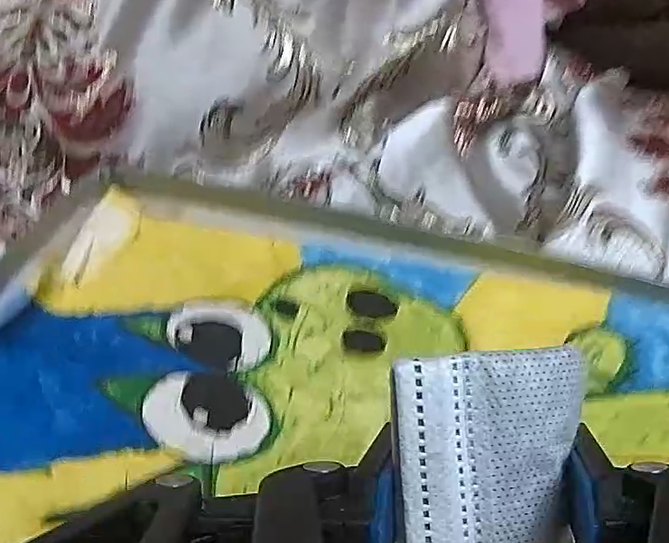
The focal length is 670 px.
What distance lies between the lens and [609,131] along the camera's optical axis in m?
0.392

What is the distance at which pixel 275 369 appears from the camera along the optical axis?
11.27 inches

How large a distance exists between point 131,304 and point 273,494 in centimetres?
23.0

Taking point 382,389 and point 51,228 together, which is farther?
point 51,228

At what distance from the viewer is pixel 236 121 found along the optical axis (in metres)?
0.376

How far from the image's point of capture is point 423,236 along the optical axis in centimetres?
32.6

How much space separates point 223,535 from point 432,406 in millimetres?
43

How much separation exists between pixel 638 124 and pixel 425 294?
19.5cm

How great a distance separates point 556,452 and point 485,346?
0.188 metres

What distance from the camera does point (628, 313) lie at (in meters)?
0.304

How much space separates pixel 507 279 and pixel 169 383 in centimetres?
16.6

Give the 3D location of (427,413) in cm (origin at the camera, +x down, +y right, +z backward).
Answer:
(2.5, 1.6, -11.5)

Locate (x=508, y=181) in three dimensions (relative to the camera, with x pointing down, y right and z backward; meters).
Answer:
(-0.057, 0.109, -0.413)

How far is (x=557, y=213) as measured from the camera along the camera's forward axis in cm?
36.1

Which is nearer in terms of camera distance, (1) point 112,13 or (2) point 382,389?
(2) point 382,389

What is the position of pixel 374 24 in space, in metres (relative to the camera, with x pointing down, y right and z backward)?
(-0.153, 0.020, -0.402)

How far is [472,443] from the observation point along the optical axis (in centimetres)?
11.4

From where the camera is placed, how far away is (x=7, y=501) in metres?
0.223

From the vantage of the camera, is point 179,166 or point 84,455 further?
point 179,166

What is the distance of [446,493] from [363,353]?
184 mm

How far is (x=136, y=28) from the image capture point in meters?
0.357

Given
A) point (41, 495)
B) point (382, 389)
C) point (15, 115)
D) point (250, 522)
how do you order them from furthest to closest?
point (15, 115)
point (382, 389)
point (41, 495)
point (250, 522)

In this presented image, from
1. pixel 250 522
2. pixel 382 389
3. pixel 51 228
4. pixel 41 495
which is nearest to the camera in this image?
pixel 250 522
